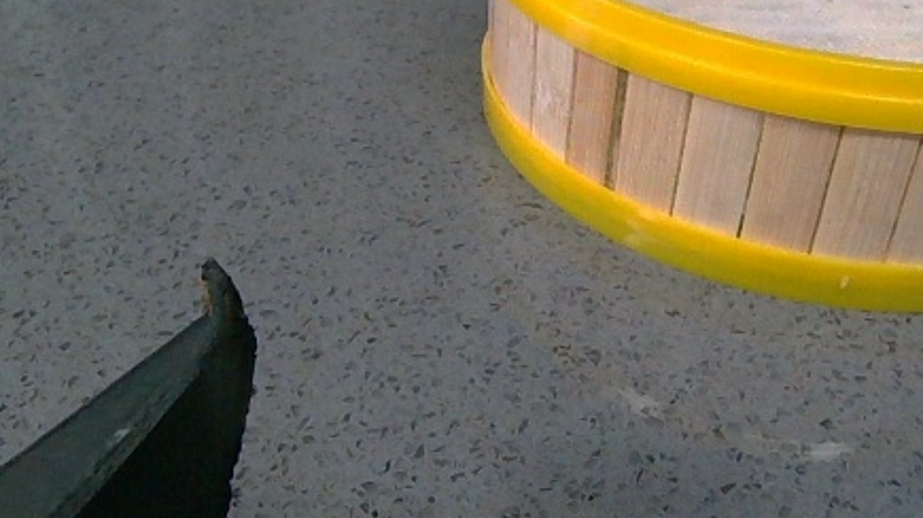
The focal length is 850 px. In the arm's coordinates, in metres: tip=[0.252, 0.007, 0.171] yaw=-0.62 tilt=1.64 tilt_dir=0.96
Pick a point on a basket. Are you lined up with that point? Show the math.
Basket: at (845, 37)
Where the gripper would land if it went straight down: below the image
Offset right in the image: about 0.102 m
Offset up in the image: about 0.196 m
Image right, in the arm's axes = (cos(yaw), sin(yaw)) = (cos(-0.62), sin(-0.62)) = (0.814, -0.581)
Image up, in the arm's axes = (-sin(yaw), cos(yaw)) = (0.581, 0.814)
Move = offset right * image right + offset up * image up = 0.102 * (0.814, -0.581) + 0.196 * (0.581, 0.814) = (0.197, 0.100) m
New position = tip + move = (0.252, 0.007) + (0.197, 0.100) = (0.449, 0.107) m
Distance to move = sqrt(0.197^2 + 0.100^2) = 0.221 m
Lined up (within 0.02 m)? 0.221 >= 0.02, so no
